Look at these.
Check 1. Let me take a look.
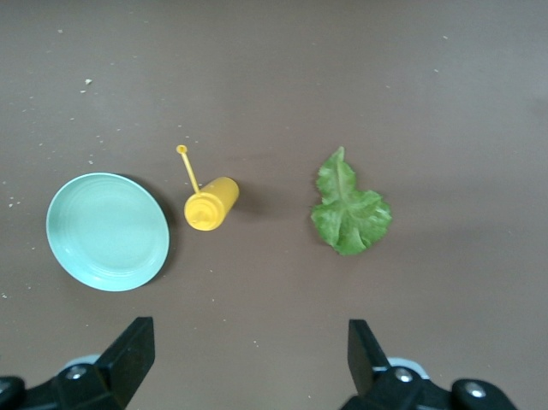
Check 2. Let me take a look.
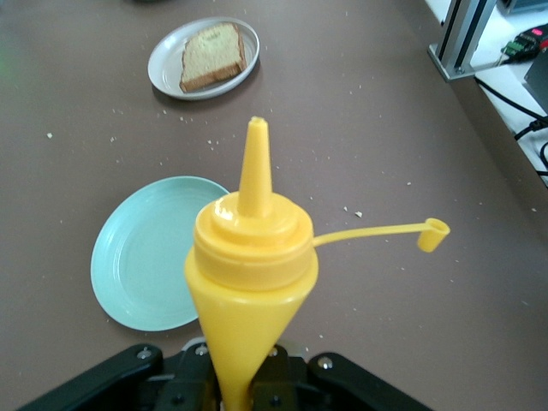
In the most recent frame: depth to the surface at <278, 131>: 494 mm
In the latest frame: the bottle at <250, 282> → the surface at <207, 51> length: 562 mm
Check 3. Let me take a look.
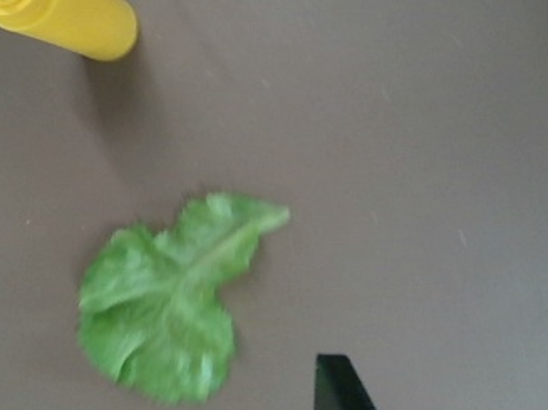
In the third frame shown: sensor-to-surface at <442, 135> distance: 433 mm
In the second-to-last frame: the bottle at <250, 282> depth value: 93 mm
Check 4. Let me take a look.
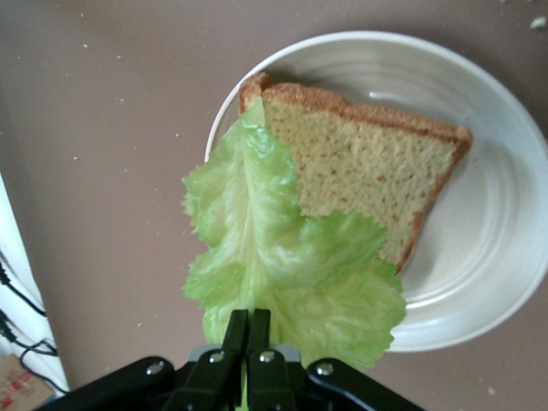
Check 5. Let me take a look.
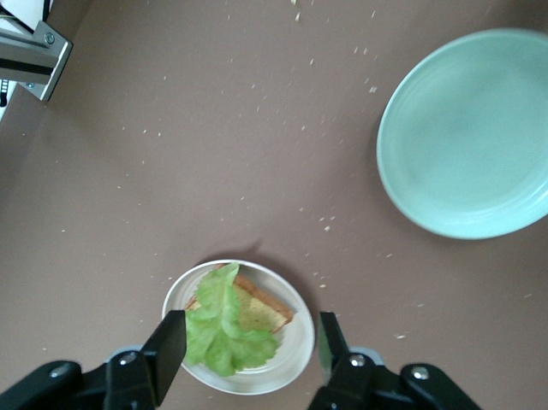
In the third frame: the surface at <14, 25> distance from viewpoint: 314 mm
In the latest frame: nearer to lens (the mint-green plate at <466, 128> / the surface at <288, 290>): the mint-green plate at <466, 128>
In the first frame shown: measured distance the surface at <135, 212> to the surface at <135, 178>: 55 mm
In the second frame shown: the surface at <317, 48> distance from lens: 571 mm
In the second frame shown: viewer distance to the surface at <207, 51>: 563 mm
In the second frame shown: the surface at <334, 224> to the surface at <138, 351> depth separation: 298 mm
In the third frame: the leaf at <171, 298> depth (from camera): 445 mm
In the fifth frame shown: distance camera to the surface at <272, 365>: 442 mm
